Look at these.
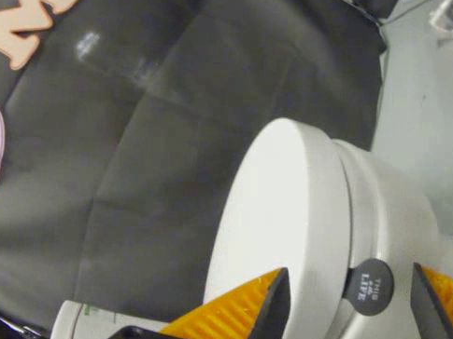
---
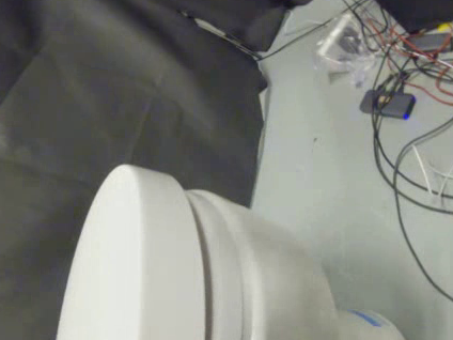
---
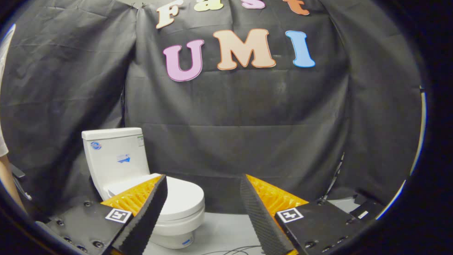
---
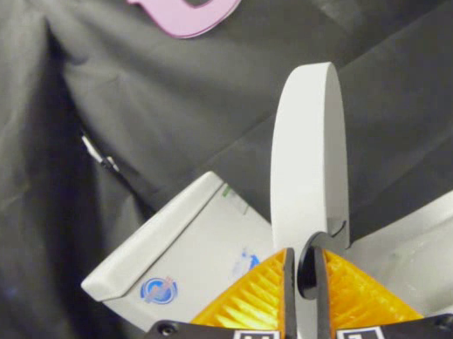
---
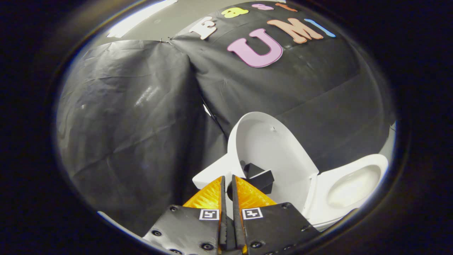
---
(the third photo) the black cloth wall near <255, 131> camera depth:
84cm
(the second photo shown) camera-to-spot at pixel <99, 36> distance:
84cm
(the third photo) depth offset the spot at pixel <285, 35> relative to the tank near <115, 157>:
12cm
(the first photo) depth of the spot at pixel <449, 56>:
54cm
